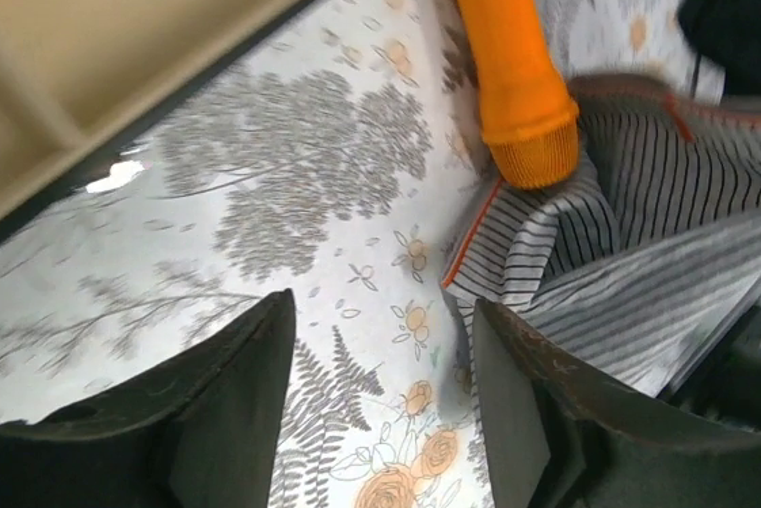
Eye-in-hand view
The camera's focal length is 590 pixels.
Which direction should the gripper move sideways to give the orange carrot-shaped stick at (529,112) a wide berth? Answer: Left
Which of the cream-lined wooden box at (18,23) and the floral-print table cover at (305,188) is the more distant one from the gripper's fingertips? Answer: The cream-lined wooden box
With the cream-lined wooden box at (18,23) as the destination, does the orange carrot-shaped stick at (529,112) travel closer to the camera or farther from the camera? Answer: Closer
